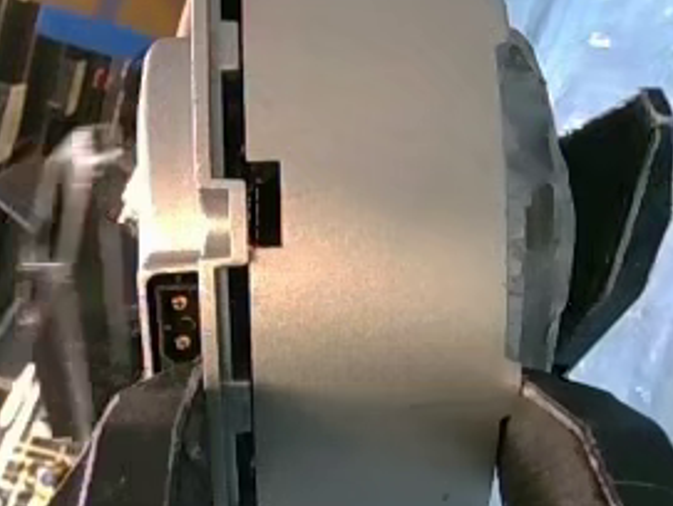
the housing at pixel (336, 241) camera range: 93 mm.
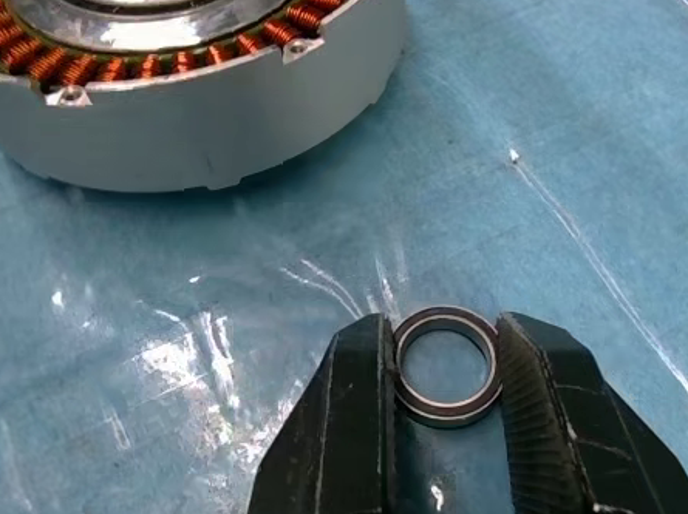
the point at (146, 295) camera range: 115 mm.
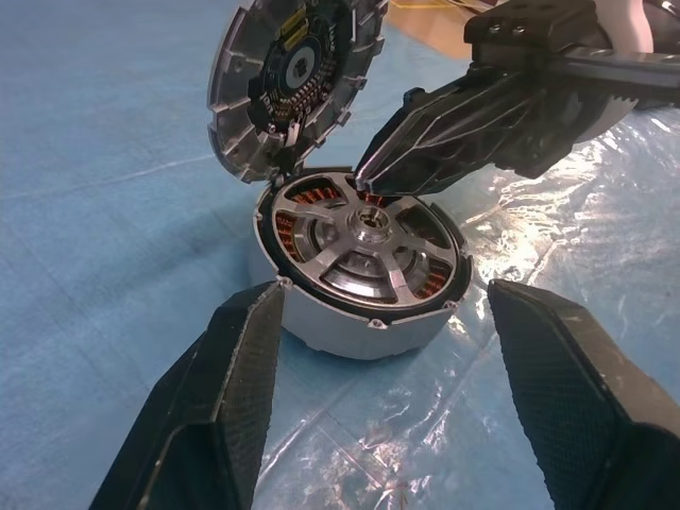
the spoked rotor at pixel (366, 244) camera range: 165 mm.
